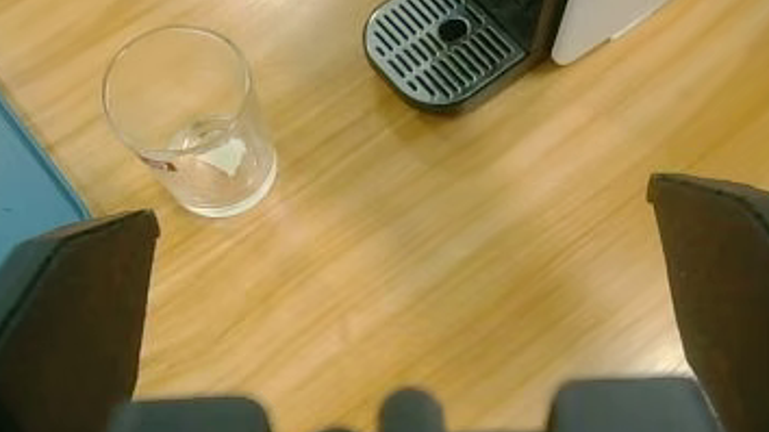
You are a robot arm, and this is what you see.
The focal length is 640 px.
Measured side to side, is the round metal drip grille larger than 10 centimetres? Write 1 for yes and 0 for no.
0
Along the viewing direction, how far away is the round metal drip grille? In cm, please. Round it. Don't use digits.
Thirty-nine centimetres
